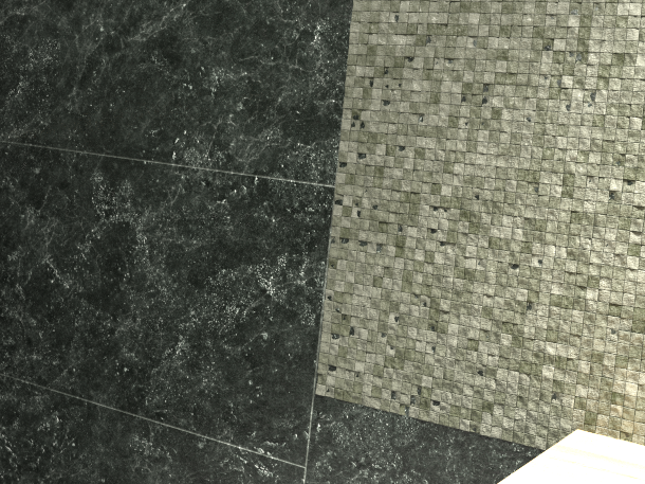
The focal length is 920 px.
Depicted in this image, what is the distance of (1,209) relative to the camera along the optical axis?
2295 millimetres

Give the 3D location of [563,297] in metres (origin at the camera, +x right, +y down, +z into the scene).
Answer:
(0.41, 0.09, 1.53)

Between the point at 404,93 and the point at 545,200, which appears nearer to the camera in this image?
the point at 545,200

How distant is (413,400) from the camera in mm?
1694

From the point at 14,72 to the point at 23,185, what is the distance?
0.27m

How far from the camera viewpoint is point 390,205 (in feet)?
5.59

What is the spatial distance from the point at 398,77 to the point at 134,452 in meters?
1.01

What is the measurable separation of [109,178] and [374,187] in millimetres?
680

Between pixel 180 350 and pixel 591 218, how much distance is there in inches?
36.8

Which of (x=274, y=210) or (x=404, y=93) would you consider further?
(x=274, y=210)

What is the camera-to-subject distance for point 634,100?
1.45 metres

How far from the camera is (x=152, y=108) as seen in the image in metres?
2.02

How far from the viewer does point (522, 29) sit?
61.0 inches

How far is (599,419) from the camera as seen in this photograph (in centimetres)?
150

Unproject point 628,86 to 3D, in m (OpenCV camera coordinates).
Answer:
(0.50, -0.25, 1.45)

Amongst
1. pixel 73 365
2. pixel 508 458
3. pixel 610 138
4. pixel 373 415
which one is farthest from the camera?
pixel 73 365

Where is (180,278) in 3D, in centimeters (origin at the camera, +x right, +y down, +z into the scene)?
(-30, 7, 199)

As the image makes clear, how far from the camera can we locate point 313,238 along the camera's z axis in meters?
1.80

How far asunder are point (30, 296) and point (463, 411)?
1124 mm

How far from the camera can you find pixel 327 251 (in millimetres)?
1788

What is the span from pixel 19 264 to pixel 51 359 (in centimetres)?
24

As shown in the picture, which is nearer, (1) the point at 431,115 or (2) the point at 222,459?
(1) the point at 431,115

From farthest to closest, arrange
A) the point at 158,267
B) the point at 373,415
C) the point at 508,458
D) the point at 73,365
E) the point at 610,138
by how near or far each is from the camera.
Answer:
1. the point at 73,365
2. the point at 158,267
3. the point at 373,415
4. the point at 508,458
5. the point at 610,138
